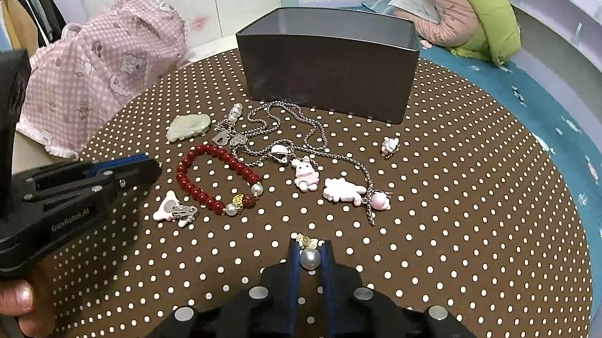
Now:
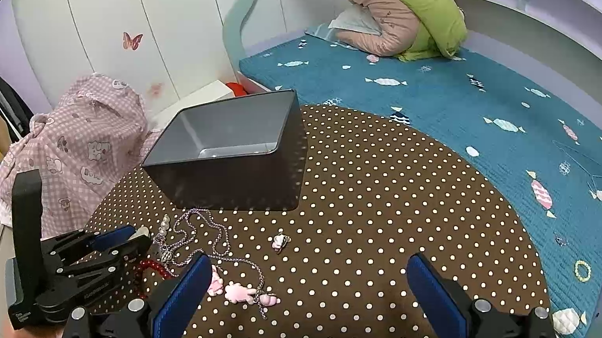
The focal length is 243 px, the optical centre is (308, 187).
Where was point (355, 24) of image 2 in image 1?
[416, 8]
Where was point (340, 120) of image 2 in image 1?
[430, 69]
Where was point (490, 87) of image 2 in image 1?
[530, 104]
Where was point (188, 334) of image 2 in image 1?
[257, 237]
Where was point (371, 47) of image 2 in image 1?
[427, 32]
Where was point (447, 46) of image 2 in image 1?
[498, 54]
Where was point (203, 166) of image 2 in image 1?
[329, 46]
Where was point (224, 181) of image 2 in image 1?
[343, 70]
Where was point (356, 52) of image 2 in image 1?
hidden
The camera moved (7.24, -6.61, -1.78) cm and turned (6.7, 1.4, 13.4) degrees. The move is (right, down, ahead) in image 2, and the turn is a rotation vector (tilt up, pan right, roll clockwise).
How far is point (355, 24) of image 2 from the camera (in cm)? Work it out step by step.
Match in image 1: (416, 8)
Lens distortion: too large to triangulate
Depth: about 108.2 cm
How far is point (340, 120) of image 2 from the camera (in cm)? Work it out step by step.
Match in image 1: (430, 69)
Lens distortion: too large to triangulate
Depth: about 28.7 cm
